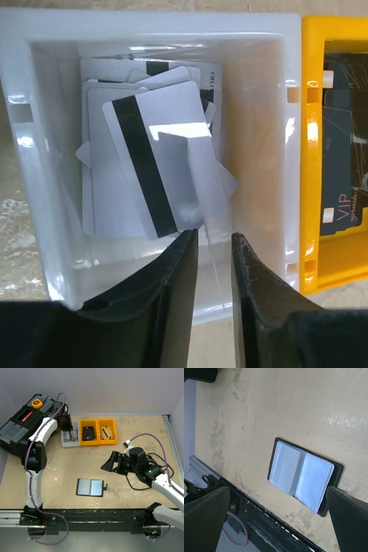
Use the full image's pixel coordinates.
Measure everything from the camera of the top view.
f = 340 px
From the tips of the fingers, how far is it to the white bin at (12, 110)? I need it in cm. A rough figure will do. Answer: I'd put it at 9 cm.
